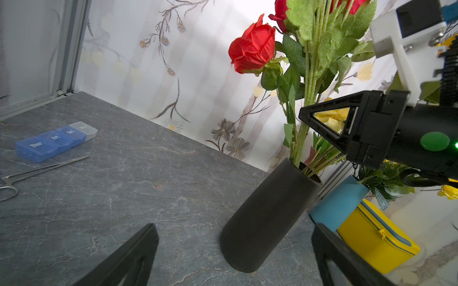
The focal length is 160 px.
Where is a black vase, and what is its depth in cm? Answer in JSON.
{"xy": [267, 217], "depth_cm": 25.7}
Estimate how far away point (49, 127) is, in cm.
31.4
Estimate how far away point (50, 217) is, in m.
0.210
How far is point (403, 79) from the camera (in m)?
0.146
